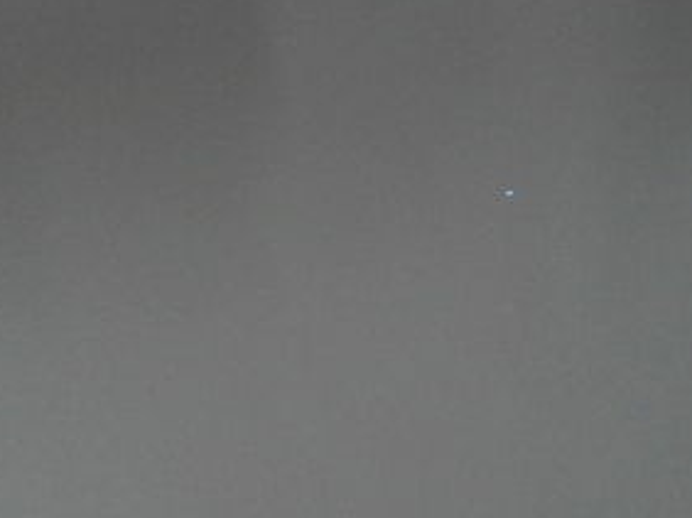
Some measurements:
1. Tell me how far it is between pixel (315, 281) and pixel (187, 1). Measure in cm.
about 7 cm
2. Give me the range from the camera to pixel (644, 472). Measure in cm.
about 28 cm
3. Guess how far pixel (187, 1) is from the lens. Measure in cm.
about 28 cm
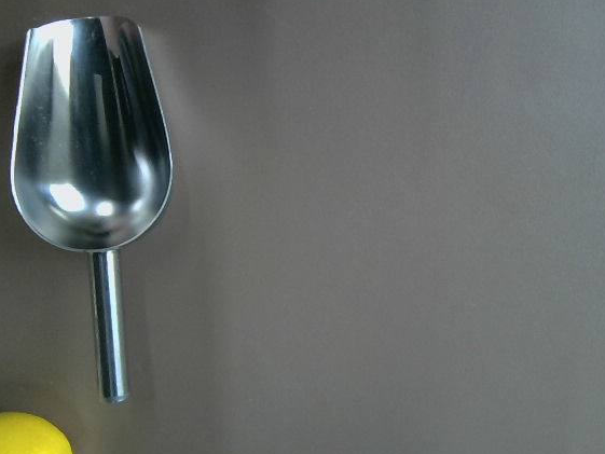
4. Tell me how far it is between pixel (123, 25) and pixel (285, 389). Measure in cm.
about 27 cm
5. Give me the range from the camera to pixel (352, 283). Measure in cm.
about 35 cm
6. Guess how far pixel (305, 195) is from the lens. Measure in cm.
about 34 cm
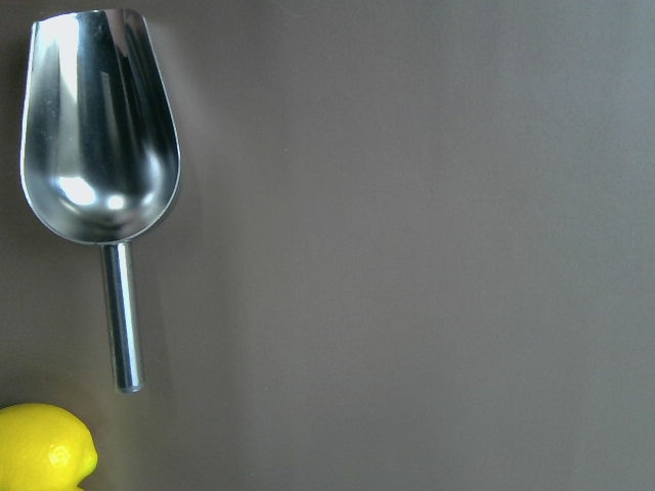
7. Tell me how far it is between pixel (493, 186) and pixel (54, 168). Measure in cm.
about 29 cm
8. Give me the range from the camera to pixel (103, 148). Measure in cm.
about 30 cm
9. Guess how far pixel (562, 274) is from the lens. Measure in cm.
about 35 cm
